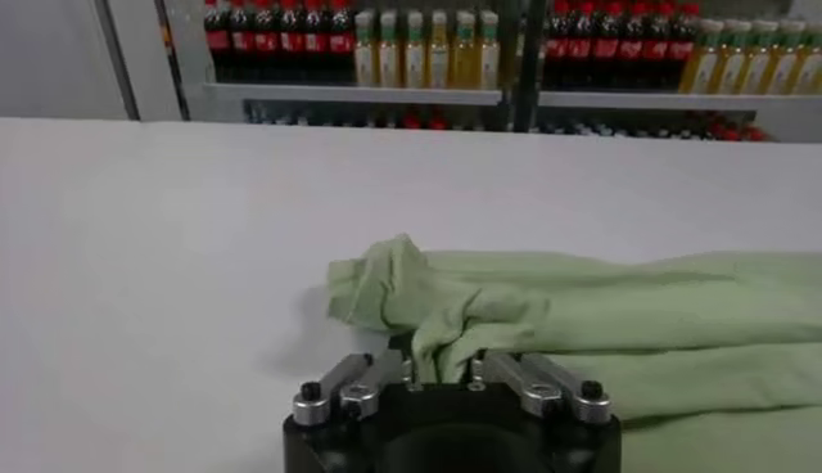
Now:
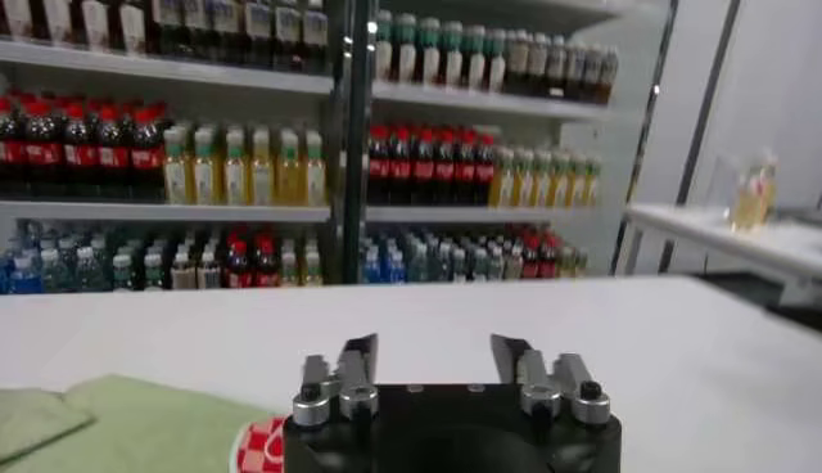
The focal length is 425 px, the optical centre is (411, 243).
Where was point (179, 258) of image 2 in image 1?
hidden
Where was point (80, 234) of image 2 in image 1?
[289, 116]
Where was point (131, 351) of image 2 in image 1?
[375, 162]
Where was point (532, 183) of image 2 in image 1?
[742, 62]
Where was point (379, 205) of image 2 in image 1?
[553, 89]
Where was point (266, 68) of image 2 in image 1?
out of view
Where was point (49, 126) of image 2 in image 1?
[270, 16]
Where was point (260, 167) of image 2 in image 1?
[437, 49]
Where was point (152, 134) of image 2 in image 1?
[345, 19]
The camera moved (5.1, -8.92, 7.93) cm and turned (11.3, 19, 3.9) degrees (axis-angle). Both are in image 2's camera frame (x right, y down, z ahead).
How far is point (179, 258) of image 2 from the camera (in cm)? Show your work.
Match in image 1: hidden, so can't triangulate
Depth ≈ 116.6 cm
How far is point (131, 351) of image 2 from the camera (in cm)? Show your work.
Match in image 1: (375, 162)
Lens distortion: small
With the camera's turn undone = (375, 162) rotated by (-11.3, -19, -3.9) degrees = (222, 252)
Shift in y = 252 − 351 = -99 px
Pixels from centre = 252 − 243 = 9 px
Depth = (focal length × move down − pixels from centre × move ahead) ÷ shift = (425 × (-8.92) − 9 × 7.93) ÷ (-99) = (-3791 − 71.37) ÷ (-99) = -3862.37 ÷ (-99) = 39.0 cm
